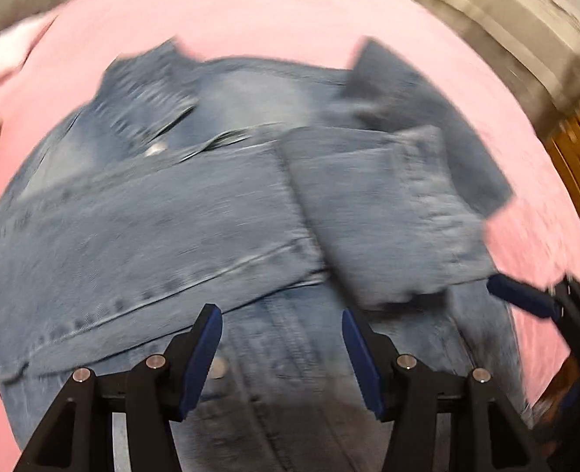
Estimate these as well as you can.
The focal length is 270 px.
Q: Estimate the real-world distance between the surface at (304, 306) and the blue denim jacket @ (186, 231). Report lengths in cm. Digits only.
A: 11.4
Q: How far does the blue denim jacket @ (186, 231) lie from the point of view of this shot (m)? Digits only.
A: 0.208
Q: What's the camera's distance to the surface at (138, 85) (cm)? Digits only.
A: 26.5
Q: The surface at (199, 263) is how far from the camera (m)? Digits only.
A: 0.200
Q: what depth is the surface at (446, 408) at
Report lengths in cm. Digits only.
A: 6.0
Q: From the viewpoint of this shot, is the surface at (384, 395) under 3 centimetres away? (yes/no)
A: No.
